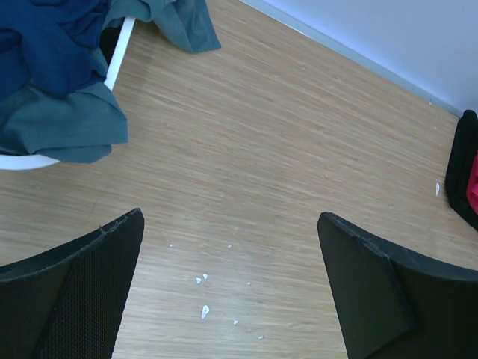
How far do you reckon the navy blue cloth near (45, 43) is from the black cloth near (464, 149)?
My estimate is 76.9cm.
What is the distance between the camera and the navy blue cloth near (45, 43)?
Somewhere near 26.0cm.
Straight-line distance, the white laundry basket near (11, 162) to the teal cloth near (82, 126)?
Estimated: 6.4cm.
